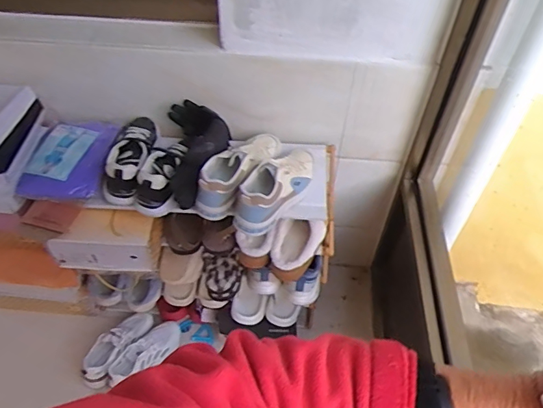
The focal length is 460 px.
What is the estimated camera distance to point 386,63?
1.05m

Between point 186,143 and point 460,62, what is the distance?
0.64 meters

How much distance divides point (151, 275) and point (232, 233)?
12.55 inches

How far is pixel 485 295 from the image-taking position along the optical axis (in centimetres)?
178.3

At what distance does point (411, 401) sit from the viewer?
0.31 metres

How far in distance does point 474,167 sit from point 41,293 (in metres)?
1.24

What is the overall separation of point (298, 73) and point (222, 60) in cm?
18.3

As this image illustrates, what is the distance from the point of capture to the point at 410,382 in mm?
312

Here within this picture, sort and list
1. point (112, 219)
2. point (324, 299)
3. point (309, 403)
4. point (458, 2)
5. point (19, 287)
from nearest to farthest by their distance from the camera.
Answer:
point (309, 403)
point (458, 2)
point (112, 219)
point (19, 287)
point (324, 299)

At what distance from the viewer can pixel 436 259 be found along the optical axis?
1.10 m

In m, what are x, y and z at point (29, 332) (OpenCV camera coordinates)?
(-0.751, 0.400, 1.438)

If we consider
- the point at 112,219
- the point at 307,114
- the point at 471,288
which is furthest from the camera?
the point at 471,288

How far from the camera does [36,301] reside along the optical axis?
137.1cm

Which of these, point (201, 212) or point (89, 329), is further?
point (89, 329)

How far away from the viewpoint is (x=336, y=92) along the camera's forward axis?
1.12m

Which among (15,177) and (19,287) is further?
(19,287)

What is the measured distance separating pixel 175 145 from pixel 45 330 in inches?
30.53

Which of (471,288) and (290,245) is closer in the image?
(290,245)

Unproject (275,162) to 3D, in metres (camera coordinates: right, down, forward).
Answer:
(0.010, -0.095, 1.046)

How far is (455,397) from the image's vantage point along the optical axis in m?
0.31

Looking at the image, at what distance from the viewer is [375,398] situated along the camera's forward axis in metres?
0.31

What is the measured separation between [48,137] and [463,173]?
102.0cm

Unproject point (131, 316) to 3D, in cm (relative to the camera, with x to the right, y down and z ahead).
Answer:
(-43.1, 34.5, 142.6)
